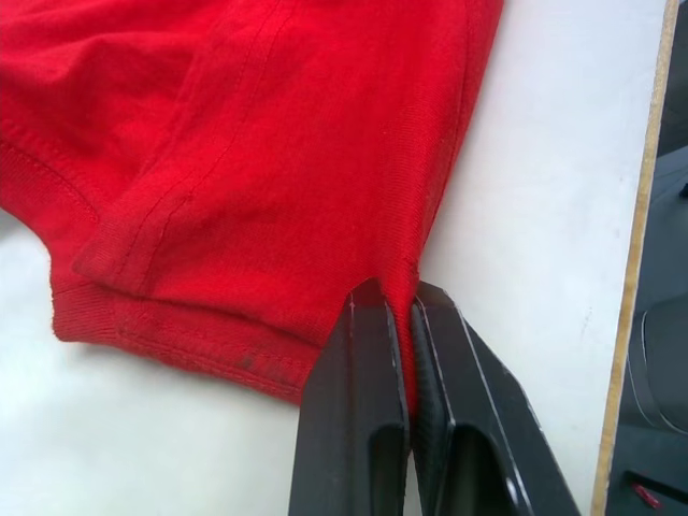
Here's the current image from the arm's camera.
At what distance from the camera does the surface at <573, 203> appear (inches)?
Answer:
4.3 in
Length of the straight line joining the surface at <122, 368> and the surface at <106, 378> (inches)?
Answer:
0.2 in
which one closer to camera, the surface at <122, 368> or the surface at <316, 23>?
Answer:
The surface at <122, 368>
